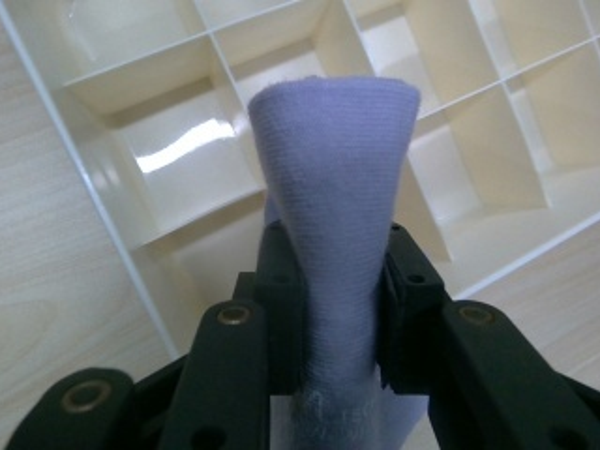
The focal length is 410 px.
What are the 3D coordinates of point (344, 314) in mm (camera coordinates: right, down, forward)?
(9, 18, 82)

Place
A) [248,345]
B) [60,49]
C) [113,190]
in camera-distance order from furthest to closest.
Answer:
[60,49] → [113,190] → [248,345]

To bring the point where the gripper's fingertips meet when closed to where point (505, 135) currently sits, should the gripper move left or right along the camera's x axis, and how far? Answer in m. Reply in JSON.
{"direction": "right", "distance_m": 0.092}

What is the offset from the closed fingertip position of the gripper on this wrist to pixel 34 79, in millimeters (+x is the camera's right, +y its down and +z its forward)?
(-84, -50, 2)

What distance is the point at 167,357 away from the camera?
0.200 metres

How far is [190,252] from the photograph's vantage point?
0.654 ft

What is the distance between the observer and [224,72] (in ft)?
0.538

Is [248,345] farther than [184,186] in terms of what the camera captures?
No

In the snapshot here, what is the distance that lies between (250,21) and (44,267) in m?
0.144

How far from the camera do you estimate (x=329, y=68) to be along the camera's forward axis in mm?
207

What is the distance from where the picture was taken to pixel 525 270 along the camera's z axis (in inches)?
9.86

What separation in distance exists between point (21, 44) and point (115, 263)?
4.16 inches

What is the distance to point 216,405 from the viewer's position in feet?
0.168

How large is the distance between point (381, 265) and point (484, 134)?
156 millimetres

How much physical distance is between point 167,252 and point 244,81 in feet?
0.306

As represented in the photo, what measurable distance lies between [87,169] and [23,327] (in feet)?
0.360

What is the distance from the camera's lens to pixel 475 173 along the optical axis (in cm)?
23.0

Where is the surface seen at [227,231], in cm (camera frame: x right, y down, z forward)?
(-3.6, 0.3, 20.3)

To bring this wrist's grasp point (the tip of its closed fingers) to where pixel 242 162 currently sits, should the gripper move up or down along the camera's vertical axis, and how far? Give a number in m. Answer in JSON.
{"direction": "up", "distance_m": 0.039}

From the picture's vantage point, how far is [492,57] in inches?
7.23

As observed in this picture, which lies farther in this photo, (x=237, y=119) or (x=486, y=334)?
(x=237, y=119)

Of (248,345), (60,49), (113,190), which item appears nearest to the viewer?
(248,345)

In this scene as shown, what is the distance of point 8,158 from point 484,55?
22.2 centimetres

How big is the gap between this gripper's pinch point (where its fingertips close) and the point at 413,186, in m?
0.083

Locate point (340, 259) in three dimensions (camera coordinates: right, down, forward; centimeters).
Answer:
(0.8, 0.7, 8.0)

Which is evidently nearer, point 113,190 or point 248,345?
point 248,345

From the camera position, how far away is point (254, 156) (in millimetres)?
200
